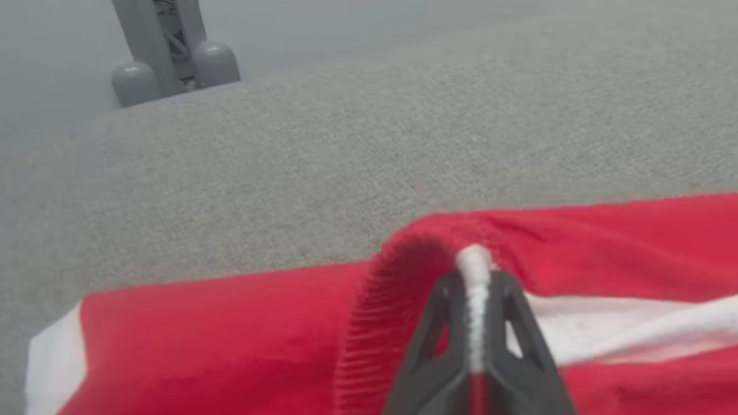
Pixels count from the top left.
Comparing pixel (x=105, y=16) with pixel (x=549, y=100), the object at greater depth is pixel (x=105, y=16).
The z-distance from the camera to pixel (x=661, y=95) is 305 mm.
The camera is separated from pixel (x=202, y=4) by 582 mm.
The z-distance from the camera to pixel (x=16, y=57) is 535 mm.
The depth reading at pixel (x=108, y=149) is 292 mm.
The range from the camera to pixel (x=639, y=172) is 250 mm.
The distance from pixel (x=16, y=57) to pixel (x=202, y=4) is 163 mm.
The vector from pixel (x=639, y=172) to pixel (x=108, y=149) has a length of 258 mm.
